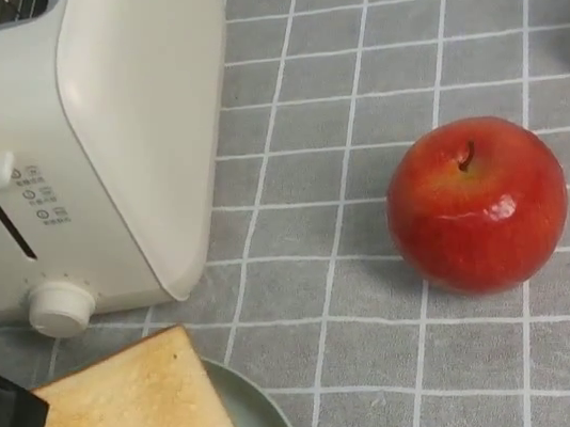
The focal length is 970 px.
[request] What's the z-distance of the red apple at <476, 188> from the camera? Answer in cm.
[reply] Its depth is about 41.9cm.
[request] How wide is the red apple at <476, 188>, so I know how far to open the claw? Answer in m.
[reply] 0.079m
